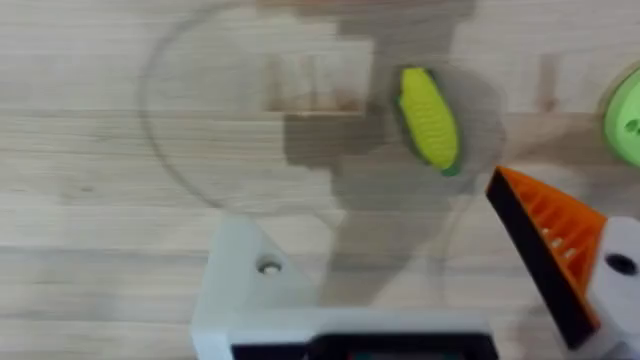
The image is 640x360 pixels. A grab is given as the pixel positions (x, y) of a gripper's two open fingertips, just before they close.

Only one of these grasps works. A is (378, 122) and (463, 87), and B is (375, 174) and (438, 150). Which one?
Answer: A

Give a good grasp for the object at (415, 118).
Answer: [[396, 136], [459, 112]]

